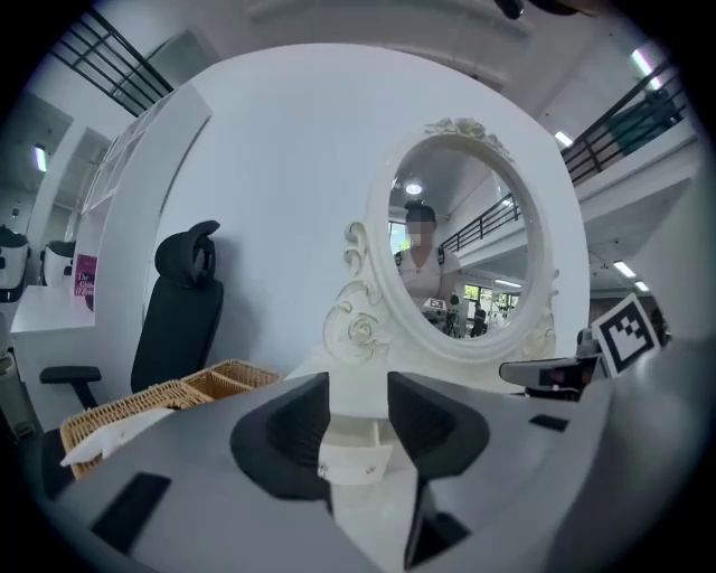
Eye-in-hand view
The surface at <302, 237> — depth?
41.5 centimeters.
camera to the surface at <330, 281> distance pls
40.4 centimeters.
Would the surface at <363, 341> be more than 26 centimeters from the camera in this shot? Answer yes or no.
Yes.
